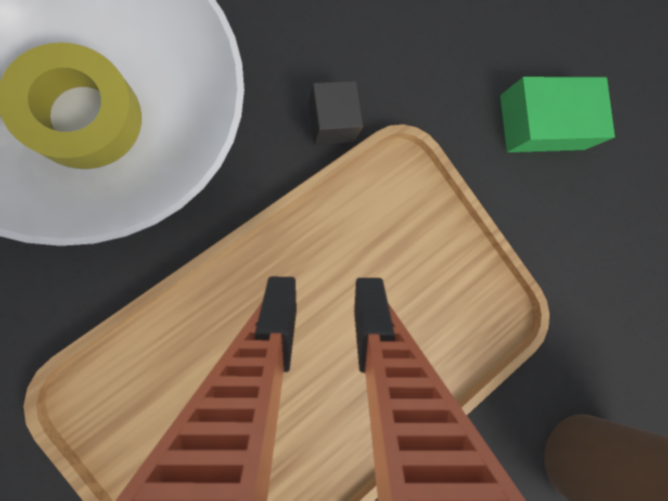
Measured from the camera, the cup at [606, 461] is 19.3 centimetres away.
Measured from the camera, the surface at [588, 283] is 24.9 centimetres away.
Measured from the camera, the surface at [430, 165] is 23.2 centimetres away.
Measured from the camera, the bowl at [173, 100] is 20.7 centimetres away.
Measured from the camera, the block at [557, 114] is 22.7 centimetres away.
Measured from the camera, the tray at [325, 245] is 21.7 centimetres away.
